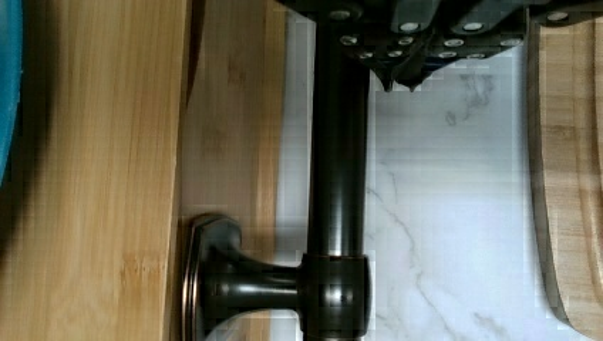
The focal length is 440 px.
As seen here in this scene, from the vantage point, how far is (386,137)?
22.5cm

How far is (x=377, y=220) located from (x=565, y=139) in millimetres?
95

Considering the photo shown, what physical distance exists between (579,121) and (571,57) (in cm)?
3.0

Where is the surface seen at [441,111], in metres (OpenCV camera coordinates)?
(0.067, -0.027, 0.220)

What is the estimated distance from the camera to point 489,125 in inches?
8.44

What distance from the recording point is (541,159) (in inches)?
8.13

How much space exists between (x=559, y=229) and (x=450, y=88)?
3.28 inches

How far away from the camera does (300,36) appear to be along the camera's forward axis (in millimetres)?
236

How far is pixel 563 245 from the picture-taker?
0.203 metres

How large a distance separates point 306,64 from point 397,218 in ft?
0.308

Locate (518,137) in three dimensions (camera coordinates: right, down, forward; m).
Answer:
(0.101, -0.014, 0.212)

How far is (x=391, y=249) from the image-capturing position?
0.726 ft

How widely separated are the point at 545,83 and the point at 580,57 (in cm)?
2.0

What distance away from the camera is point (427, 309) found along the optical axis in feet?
0.709

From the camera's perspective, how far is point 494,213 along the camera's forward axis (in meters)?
0.213

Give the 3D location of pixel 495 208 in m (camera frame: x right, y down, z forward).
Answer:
(0.091, 0.021, 0.213)

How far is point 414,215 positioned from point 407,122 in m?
0.047

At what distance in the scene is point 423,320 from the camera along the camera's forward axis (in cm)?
21.6
